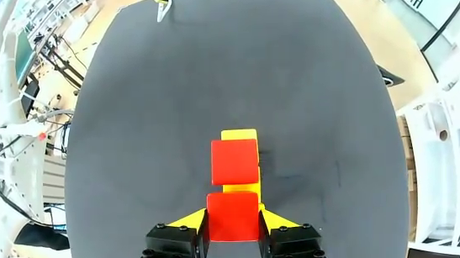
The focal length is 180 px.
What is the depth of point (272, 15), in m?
0.310
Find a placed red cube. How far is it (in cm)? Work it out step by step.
Pixel: (235, 162)
Edges: (211, 162), (258, 162)
Size in the image = 258 - 211 = 47 px
Actual size: about 3.0 cm
Distance = focal length * actual size / size in the image = 180 * 3.0 / 47 = 11.5 cm
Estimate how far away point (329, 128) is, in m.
0.247
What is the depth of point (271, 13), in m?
0.312
